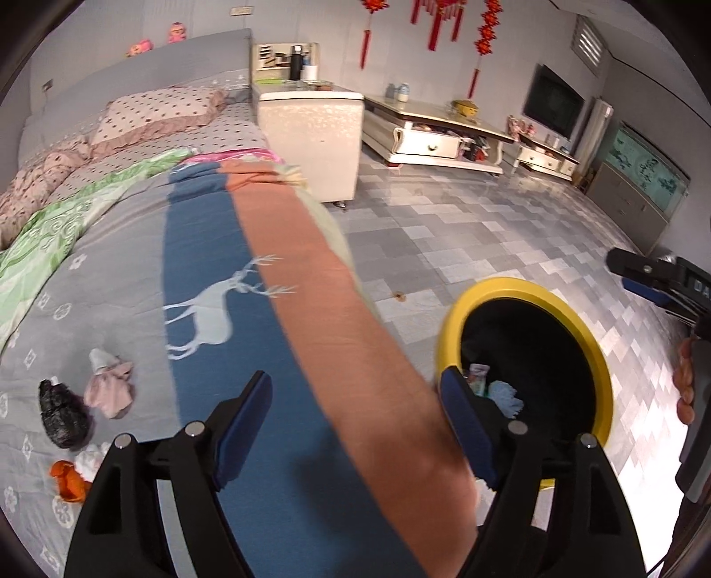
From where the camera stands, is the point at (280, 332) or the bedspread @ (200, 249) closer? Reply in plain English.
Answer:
Comparing the point at (280, 332) and the bedspread @ (200, 249), the smaller distance from the camera belongs to the point at (280, 332).
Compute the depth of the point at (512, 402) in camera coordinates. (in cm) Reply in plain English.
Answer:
From the viewpoint of this photo, the point at (512, 402) is 39.9 centimetres away.
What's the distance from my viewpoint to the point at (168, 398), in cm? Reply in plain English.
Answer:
Seen from the camera, the point at (168, 398) lies at a depth of 21.3 centimetres.
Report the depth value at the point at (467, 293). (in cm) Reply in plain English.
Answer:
The camera sees the point at (467, 293) at a depth of 30.3 centimetres.
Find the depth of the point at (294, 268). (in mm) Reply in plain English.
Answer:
The point at (294, 268) lies at roughly 330 millimetres from the camera.
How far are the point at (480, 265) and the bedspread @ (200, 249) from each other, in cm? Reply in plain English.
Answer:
The distance of the point at (480, 265) from the bedspread @ (200, 249) is about 123.1 centimetres.
